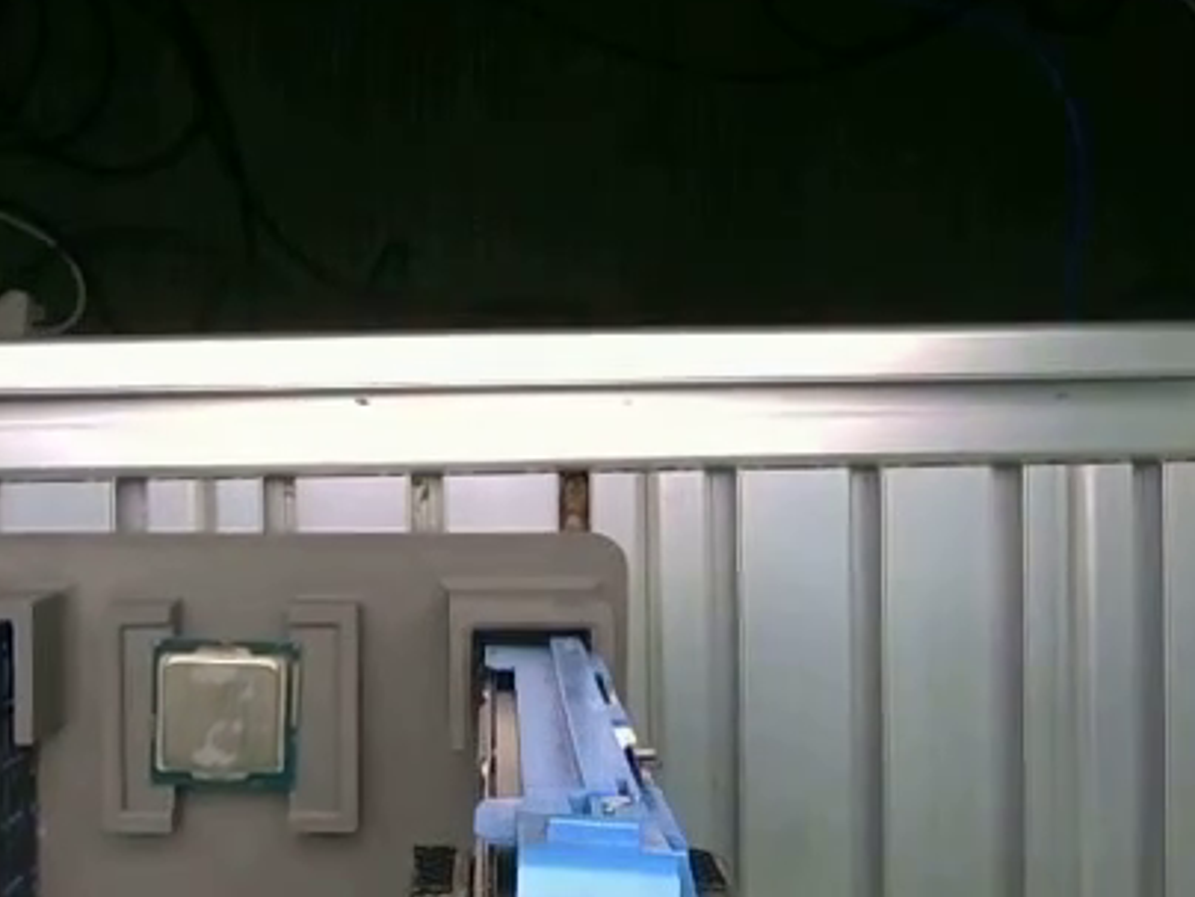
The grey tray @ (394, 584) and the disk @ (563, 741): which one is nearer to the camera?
disk
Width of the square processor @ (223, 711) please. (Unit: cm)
3.6
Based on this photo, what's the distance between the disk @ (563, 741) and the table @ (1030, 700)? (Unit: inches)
8.0
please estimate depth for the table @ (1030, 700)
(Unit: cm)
32.4
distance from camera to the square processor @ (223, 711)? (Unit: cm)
29.6
